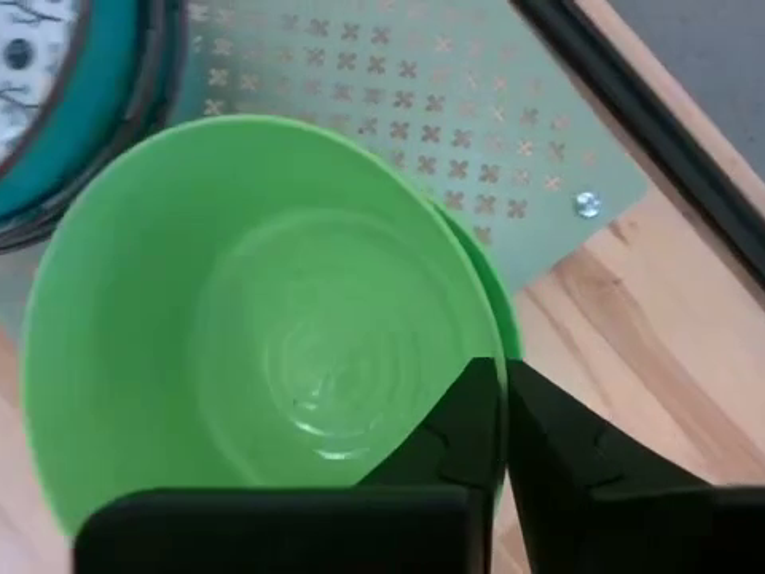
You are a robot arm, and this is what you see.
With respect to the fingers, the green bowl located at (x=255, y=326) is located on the left.
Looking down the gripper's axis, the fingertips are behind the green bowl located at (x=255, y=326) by 0.033 m.
